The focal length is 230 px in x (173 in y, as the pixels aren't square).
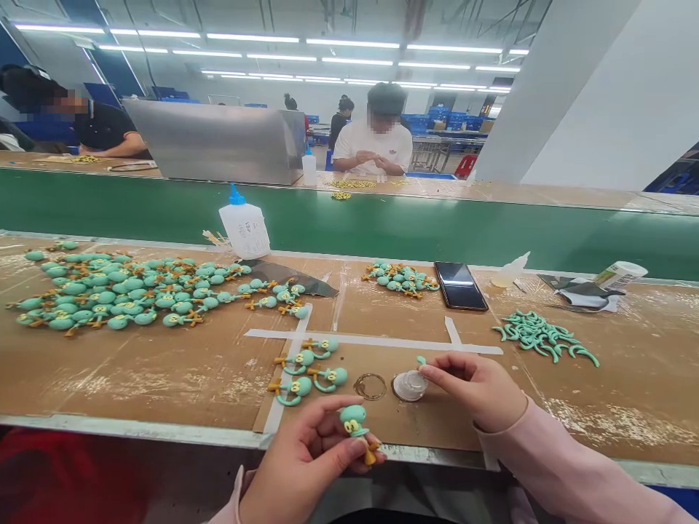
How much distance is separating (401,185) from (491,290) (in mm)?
910

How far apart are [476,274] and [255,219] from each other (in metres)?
0.52

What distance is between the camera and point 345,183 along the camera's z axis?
1103mm

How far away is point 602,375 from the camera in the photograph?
33.8 centimetres

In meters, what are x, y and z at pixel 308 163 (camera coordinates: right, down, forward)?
(-0.181, -0.574, 1.012)

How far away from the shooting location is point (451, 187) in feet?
3.98

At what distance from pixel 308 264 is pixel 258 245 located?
122mm

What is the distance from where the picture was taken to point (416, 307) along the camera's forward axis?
0.44 m

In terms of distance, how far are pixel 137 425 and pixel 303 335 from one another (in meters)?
0.22

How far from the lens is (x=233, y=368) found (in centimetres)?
32.4

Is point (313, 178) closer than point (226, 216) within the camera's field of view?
No

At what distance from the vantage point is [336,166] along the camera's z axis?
1.49m

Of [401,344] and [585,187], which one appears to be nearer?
[401,344]

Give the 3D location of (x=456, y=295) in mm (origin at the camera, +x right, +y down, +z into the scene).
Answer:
(216, 89, 465)

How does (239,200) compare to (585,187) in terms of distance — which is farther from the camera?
(585,187)

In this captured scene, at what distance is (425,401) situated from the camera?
289mm

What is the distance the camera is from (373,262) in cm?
53.5

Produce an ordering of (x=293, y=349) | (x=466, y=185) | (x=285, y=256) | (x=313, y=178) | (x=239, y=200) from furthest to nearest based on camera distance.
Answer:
1. (x=466, y=185)
2. (x=313, y=178)
3. (x=285, y=256)
4. (x=239, y=200)
5. (x=293, y=349)

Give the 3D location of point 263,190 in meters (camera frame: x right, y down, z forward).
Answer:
(-0.473, -0.520, 1.270)

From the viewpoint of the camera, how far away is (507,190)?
1.20 meters

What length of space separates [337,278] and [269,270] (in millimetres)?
151

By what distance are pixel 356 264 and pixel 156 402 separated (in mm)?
413

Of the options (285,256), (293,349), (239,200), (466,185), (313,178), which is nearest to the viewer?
(293,349)
